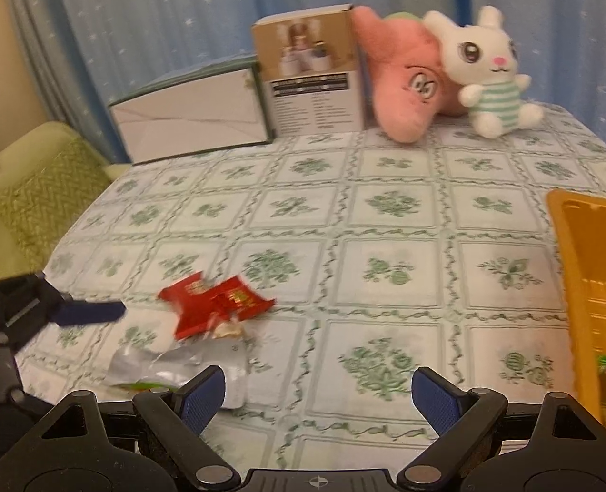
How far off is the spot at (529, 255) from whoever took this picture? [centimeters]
That's 25.7 cm.
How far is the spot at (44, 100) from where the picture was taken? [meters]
It's roughly 1.164 m from the lens.
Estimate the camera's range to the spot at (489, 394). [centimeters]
Around 8.1 cm.
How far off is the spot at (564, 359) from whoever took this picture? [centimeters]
The camera is 18.2 cm from the spot at (564, 359).
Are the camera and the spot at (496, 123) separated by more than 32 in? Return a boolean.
False
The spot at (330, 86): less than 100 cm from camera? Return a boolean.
True
